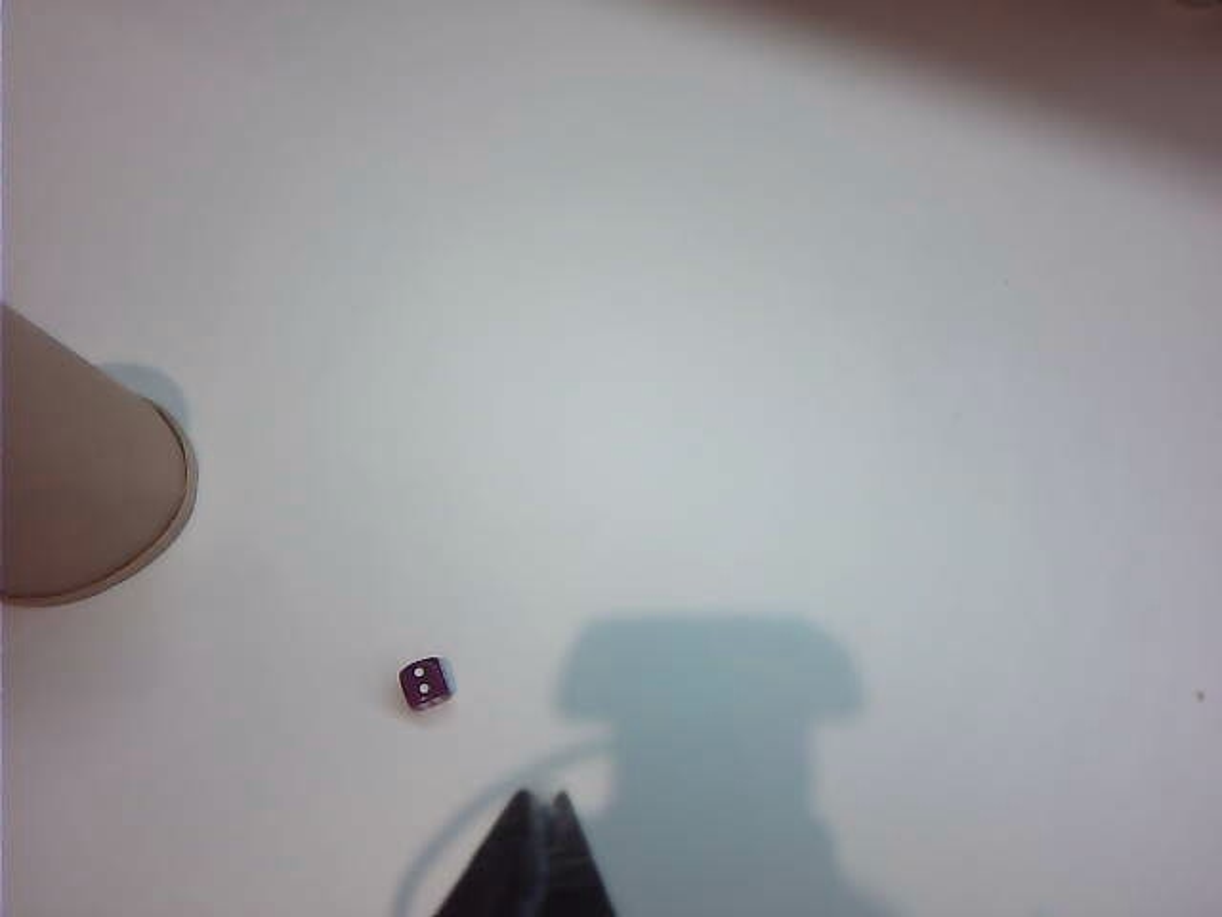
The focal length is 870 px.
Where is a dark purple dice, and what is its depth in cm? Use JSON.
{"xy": [426, 679], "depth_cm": 25.5}
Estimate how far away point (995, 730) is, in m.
0.26
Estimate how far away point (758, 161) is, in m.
0.35
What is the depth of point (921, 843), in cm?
25.0
